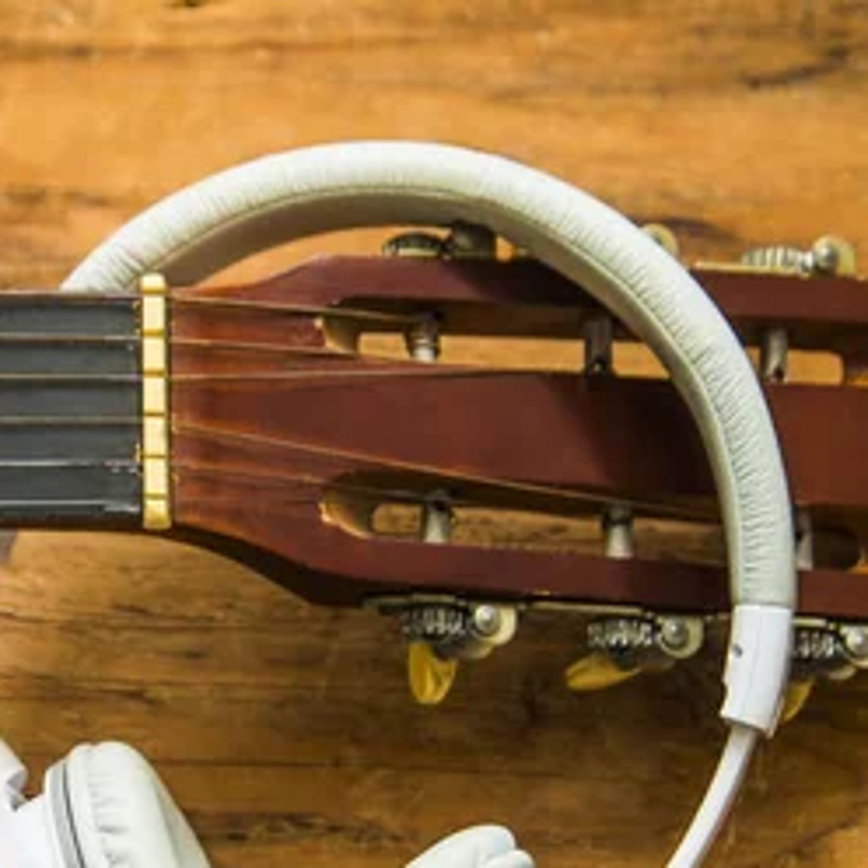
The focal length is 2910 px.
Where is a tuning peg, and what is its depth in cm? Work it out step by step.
Location: (631, 649)
Opposite edges: (568, 670), (705, 628)
Size in pixels = sqrt((705 - 568)**2 + (670 - 628)**2) = 143 px
True size ~ 2.9 cm
Depth = focal length * true size / size in pixels = 2910 * 2.9 / 143 = 59.0 cm
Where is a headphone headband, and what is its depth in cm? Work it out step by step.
Location: (579, 260)
Opposite edges: (68, 288), (775, 449)
Size in pixels = sqrt((775 - 68)**2 + (449 - 288)**2) = 725 px
True size ~ 14.3 cm
Depth = focal length * true size / size in pixels = 2910 * 14.3 / 725 = 57.4 cm
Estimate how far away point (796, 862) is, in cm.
62.6
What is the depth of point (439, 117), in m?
0.655
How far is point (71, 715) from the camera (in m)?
0.634
